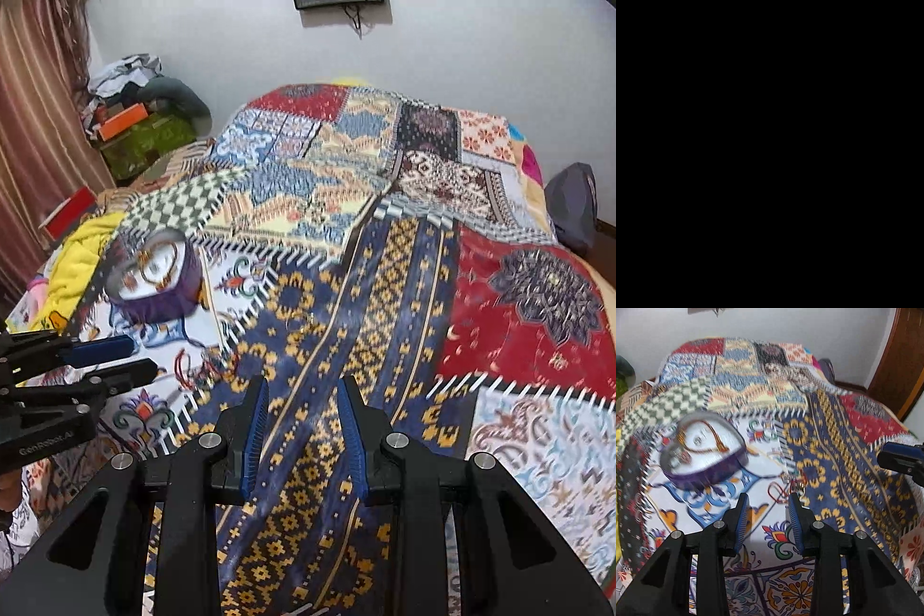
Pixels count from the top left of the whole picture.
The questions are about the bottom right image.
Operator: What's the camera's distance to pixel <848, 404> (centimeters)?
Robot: approx. 26.8 cm
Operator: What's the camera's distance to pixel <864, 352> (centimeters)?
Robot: approx. 117.3 cm
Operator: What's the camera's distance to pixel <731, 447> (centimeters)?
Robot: approx. 15.4 cm
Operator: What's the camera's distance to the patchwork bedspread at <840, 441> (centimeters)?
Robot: approx. 22.9 cm
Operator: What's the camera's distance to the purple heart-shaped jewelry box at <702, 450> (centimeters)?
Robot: approx. 15.5 cm
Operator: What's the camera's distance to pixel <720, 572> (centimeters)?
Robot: approx. 4.8 cm
